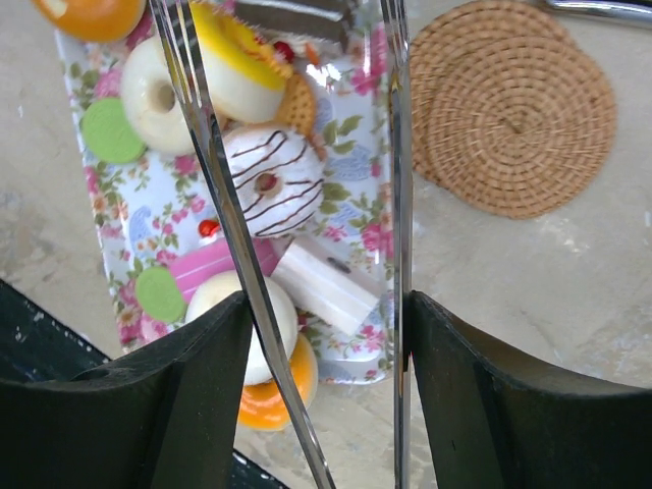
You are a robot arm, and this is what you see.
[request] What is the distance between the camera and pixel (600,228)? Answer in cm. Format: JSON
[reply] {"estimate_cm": 23.7}
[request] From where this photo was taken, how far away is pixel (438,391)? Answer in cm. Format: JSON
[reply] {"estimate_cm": 10.4}
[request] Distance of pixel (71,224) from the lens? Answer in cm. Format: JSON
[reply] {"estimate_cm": 31.3}
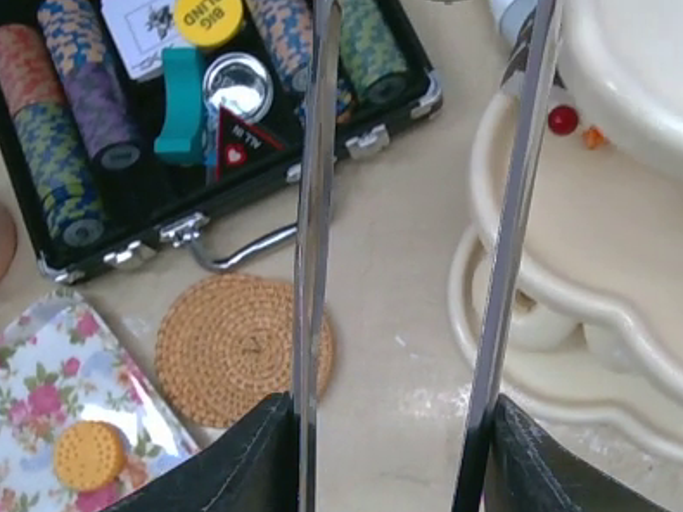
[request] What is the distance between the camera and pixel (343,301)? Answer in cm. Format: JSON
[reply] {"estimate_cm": 46.7}
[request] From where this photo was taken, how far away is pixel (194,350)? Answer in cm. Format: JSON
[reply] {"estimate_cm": 46.7}
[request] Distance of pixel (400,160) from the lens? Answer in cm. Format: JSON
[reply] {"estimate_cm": 48.5}
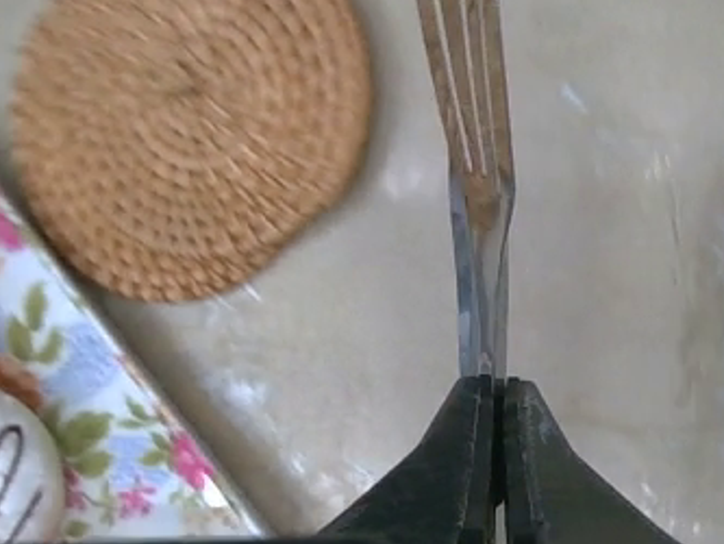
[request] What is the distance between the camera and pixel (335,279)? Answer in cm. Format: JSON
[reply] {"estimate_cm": 25.9}
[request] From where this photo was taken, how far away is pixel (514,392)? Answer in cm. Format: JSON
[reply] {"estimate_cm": 13.3}
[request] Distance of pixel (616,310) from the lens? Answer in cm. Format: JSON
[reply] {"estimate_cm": 22.9}
